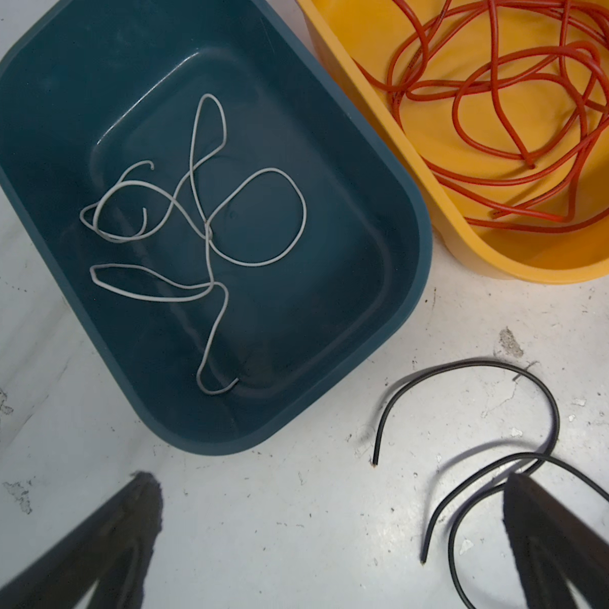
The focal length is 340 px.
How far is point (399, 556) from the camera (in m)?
0.202
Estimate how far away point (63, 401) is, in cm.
23.8
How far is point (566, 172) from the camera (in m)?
0.208
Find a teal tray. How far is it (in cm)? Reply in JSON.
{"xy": [41, 158], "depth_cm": 20.8}
